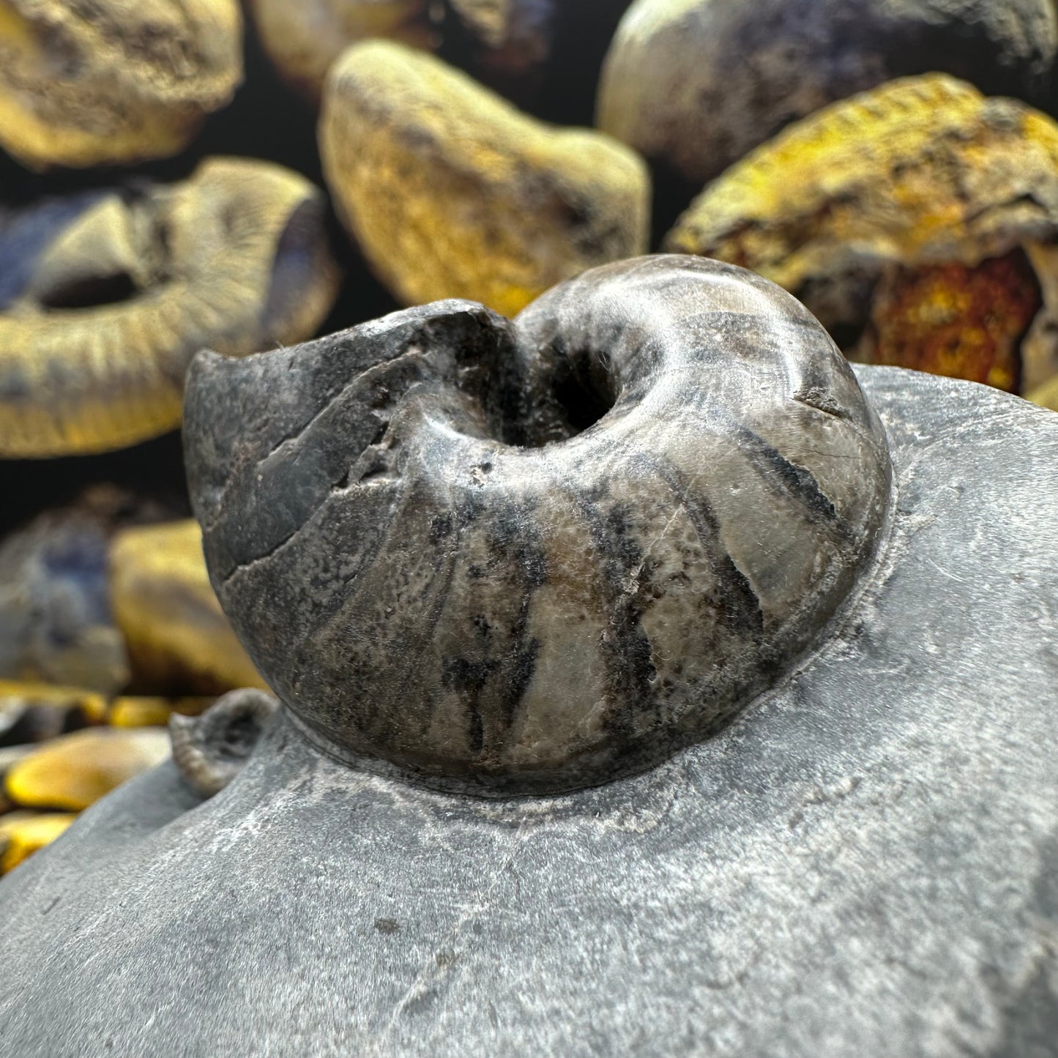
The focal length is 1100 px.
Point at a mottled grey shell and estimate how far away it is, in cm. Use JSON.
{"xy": [539, 520], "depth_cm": 6.2}
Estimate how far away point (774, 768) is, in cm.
6.1
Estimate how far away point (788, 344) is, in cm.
6.7
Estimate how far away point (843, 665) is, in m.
0.064
